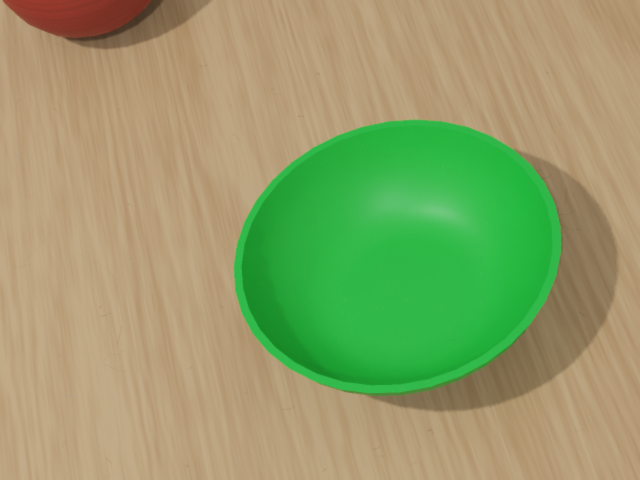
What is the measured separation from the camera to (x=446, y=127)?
1.779 feet

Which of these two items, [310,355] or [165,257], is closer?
[310,355]

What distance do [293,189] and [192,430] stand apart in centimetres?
9.9

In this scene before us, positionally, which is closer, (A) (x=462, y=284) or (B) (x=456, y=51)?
(A) (x=462, y=284)

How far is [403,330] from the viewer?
0.53 m

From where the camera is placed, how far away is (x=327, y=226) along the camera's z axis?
555 millimetres

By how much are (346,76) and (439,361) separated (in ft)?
0.50

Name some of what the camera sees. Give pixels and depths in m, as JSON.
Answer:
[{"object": "bowl", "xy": [397, 257], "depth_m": 0.548}]

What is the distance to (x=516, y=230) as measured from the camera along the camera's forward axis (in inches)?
20.91

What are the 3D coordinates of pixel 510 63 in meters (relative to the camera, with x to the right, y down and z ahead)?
(0.079, -0.074, 0.598)

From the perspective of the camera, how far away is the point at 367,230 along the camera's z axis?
1.829ft

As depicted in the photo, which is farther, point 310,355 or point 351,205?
point 351,205

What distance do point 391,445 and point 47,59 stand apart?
263 millimetres

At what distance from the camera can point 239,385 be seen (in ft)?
1.75

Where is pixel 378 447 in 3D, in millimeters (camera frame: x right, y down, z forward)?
(21, 73, 508)

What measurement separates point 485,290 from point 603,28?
0.14 metres

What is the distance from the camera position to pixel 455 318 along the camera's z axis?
52.7 centimetres

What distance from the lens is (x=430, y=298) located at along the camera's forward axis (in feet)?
1.75
